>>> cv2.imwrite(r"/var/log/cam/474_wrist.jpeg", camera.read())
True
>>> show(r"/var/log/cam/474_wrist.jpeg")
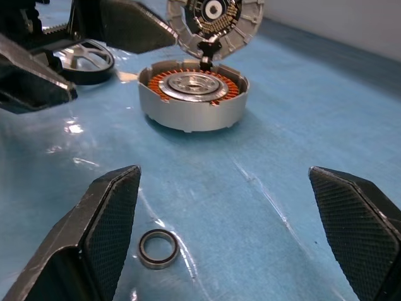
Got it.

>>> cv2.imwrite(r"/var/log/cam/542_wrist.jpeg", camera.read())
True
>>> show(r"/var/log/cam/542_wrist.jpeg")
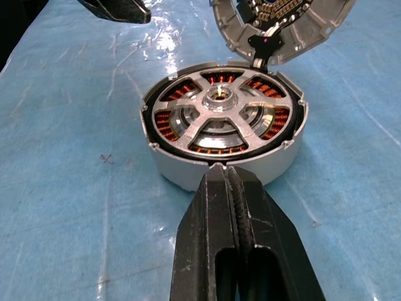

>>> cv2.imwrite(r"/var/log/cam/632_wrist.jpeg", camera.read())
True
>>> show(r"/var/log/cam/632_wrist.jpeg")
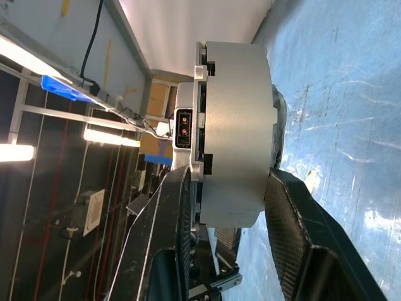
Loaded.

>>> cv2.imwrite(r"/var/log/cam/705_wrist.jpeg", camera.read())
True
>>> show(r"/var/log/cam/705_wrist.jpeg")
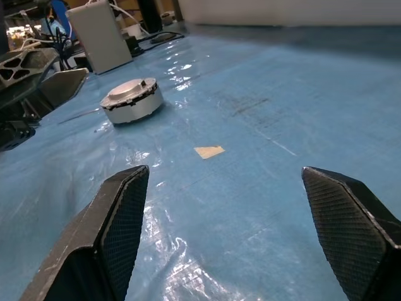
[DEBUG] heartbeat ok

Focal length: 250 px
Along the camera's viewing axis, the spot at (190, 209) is 206 mm out.
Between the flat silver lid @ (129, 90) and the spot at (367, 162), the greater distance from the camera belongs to the flat silver lid @ (129, 90).
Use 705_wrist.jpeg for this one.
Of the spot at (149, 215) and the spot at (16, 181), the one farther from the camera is the spot at (16, 181).
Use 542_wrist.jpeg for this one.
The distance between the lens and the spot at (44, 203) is 152 mm.
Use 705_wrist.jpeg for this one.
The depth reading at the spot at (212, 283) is 150 mm.
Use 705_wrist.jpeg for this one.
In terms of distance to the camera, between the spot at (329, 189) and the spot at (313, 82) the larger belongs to the spot at (313, 82).
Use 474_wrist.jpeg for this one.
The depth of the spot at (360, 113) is 268 mm.
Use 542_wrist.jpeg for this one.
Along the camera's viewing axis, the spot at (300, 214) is 133 mm out.
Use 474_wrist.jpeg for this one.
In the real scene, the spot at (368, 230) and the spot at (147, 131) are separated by 170 mm, point to point.
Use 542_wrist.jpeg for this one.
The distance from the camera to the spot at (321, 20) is 137 mm.
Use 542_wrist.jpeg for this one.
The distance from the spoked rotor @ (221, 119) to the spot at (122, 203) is 76 mm.
